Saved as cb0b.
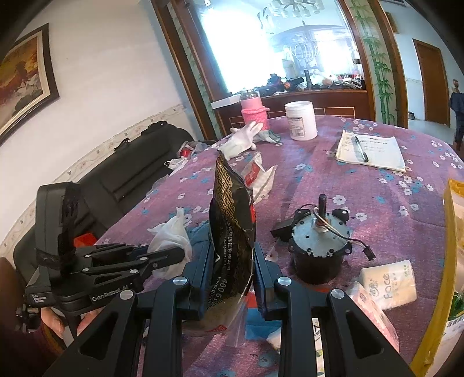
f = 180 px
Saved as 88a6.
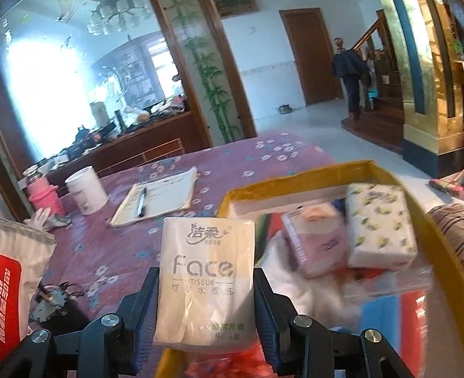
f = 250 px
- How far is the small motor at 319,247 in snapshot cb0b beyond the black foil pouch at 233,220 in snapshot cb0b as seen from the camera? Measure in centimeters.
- 3.6 centimeters
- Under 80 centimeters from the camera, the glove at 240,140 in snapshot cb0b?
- yes
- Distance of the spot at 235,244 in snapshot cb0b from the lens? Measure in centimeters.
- 10.0 centimeters
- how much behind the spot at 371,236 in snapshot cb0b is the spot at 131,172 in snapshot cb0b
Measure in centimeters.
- 98.7 centimeters
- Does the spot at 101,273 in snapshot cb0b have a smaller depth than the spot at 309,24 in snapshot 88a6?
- yes
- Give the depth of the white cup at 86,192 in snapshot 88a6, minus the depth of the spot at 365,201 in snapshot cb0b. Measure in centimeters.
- 31.9 centimeters
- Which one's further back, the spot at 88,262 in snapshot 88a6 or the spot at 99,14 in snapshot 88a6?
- the spot at 99,14 in snapshot 88a6
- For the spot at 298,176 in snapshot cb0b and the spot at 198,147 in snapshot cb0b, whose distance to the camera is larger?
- the spot at 198,147 in snapshot cb0b
